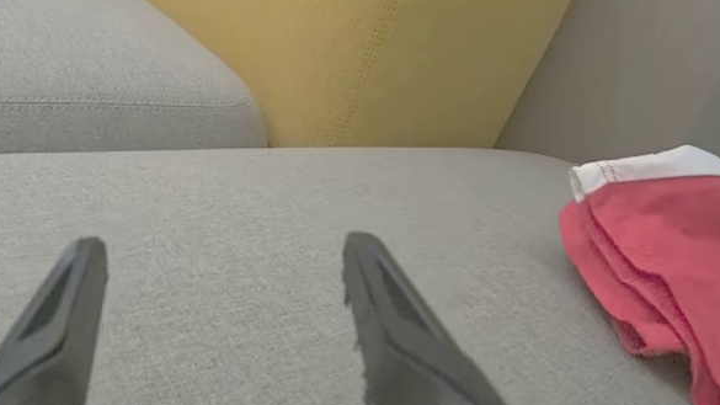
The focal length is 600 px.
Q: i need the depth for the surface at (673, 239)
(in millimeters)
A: 360
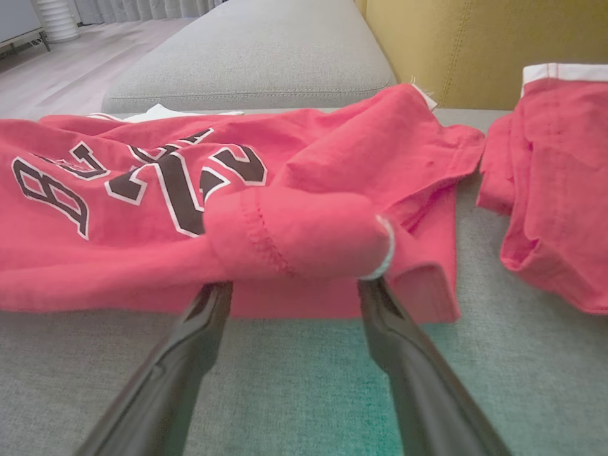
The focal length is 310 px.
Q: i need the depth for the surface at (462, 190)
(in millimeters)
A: 222
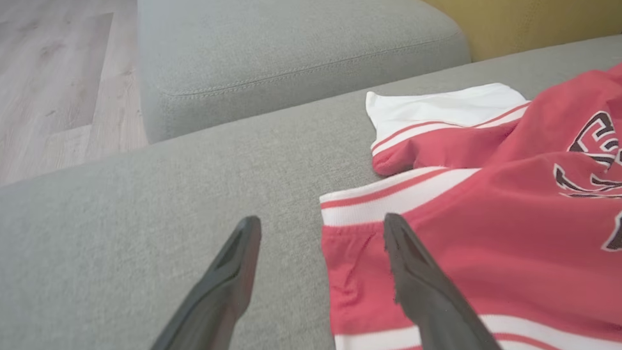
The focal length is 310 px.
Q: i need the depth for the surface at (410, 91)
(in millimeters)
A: 329
